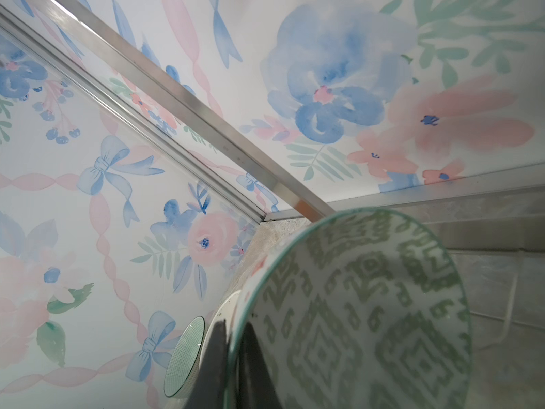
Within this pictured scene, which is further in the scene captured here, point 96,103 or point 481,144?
point 96,103

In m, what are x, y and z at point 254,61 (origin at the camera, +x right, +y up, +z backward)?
(-0.023, 0.157, -0.268)

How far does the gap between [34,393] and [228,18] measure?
27.10 inches

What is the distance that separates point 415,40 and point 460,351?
0.641 feet

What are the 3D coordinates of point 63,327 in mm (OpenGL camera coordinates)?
(-431, -240, -407)

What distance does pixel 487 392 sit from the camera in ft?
0.513

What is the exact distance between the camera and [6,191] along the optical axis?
1.240ft

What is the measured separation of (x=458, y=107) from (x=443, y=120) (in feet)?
0.048

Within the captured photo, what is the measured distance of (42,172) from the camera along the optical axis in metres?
0.414

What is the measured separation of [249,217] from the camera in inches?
25.35

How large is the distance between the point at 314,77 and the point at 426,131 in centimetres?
11.9

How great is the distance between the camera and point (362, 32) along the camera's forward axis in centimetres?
20.3

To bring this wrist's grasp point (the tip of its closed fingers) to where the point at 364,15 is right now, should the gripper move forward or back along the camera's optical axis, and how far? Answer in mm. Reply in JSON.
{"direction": "forward", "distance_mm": 101}

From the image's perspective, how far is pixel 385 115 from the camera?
252mm

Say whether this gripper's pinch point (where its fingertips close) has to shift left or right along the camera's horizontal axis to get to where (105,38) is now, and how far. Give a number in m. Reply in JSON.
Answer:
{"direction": "left", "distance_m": 0.080}

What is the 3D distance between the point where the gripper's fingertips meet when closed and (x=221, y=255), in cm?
52.9

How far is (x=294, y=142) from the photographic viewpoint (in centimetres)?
35.0

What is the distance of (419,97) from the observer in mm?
225

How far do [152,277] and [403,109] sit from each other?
1.797 feet

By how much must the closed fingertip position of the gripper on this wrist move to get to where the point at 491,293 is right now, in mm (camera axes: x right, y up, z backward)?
(162, -6, -90)

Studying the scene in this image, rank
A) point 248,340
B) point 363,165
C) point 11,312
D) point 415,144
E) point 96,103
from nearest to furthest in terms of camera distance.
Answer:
point 248,340 → point 415,144 → point 363,165 → point 11,312 → point 96,103

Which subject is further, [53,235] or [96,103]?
[96,103]

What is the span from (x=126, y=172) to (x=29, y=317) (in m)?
0.334

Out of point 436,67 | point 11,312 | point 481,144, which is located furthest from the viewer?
point 11,312

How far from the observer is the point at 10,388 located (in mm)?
353

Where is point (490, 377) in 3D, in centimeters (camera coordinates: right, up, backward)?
(12.5, -9.5, -15.9)

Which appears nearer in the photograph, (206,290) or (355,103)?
(355,103)
